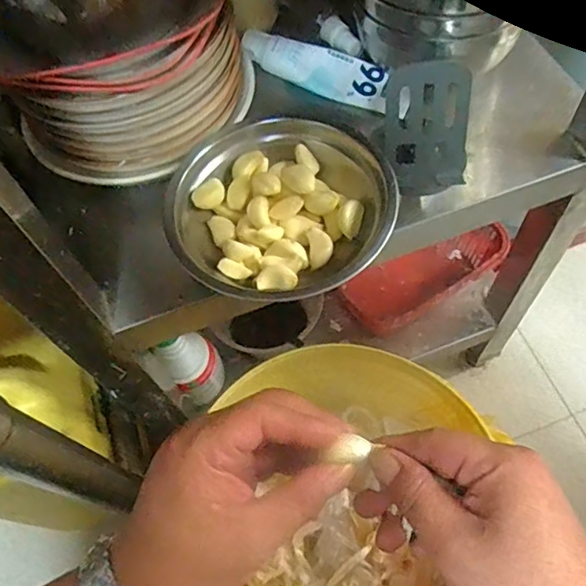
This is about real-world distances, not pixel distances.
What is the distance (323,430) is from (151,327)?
0.176m

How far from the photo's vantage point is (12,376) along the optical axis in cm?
53.8

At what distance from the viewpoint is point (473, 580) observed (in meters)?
0.236

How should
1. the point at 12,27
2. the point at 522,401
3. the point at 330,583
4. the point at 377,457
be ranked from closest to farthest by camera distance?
1. the point at 377,457
2. the point at 12,27
3. the point at 330,583
4. the point at 522,401

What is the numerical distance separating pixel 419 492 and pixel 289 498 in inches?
2.52

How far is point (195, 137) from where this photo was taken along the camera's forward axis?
430 mm

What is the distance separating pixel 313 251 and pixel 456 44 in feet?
0.718

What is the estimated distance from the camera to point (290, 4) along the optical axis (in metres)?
0.564

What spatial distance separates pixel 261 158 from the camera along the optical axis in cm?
43.4

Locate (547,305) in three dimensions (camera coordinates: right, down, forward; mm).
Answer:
(414, 21, 890)

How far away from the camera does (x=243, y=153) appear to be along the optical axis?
432 mm

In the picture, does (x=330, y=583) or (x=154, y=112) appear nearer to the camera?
(x=154, y=112)

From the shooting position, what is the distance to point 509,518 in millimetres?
237

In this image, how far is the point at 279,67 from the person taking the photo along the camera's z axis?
49.4cm

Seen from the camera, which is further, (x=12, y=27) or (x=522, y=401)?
(x=522, y=401)

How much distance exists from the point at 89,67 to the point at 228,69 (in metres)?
0.119

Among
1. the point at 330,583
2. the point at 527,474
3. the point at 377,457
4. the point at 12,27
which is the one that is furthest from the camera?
the point at 330,583

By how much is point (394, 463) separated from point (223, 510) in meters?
0.089

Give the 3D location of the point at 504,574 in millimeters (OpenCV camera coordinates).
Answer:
(89, 119, 231)

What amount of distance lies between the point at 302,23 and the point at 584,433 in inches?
25.78

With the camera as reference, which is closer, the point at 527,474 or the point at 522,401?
the point at 527,474

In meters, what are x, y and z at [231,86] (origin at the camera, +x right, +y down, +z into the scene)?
(-0.050, -0.169, 0.448)

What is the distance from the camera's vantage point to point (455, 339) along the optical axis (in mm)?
700
